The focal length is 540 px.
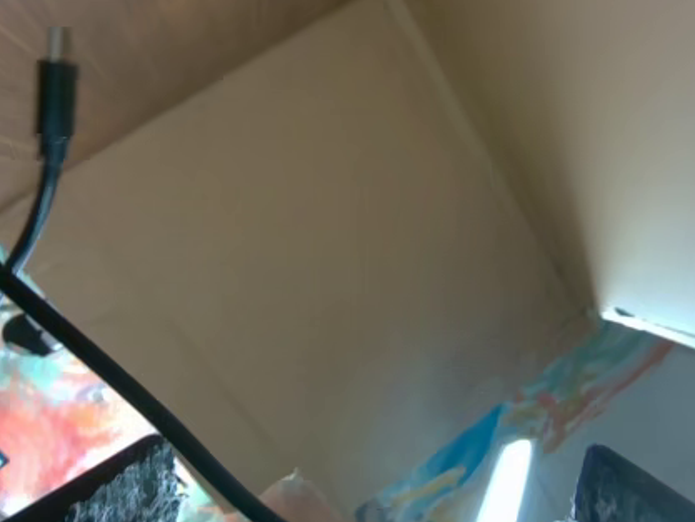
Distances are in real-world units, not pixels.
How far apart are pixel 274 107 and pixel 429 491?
2.423 meters

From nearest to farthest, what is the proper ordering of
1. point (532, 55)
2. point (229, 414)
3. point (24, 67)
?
point (24, 67) < point (532, 55) < point (229, 414)

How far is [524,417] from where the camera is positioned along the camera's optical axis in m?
2.837

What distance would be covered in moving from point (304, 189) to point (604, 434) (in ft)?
8.632

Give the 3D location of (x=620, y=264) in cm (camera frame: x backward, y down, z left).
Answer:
(-86.2, 0.5, -45.2)

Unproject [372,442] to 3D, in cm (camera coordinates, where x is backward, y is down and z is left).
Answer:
(-102.8, 34.9, -4.9)

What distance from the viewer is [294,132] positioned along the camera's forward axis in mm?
935

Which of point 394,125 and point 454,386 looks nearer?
point 394,125

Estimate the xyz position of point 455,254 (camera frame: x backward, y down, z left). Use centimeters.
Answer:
(-99.9, -1.2, -20.3)

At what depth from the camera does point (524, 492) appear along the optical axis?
2.435 meters

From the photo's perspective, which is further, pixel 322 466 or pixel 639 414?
pixel 639 414

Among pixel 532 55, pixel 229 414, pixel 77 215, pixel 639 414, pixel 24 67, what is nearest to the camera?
pixel 24 67

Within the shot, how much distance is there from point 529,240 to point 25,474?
8.428ft

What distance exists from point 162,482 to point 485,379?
1.019 m

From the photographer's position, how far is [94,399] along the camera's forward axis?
2526mm

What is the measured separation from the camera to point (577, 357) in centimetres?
285.0

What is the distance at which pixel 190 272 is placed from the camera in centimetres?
94.3

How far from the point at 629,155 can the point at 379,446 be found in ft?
2.233

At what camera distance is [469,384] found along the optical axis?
3.414 ft

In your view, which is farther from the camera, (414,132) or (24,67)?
(414,132)

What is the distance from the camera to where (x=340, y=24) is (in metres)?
0.924

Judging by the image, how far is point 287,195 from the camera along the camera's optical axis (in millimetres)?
947

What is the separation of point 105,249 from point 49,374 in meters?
1.897
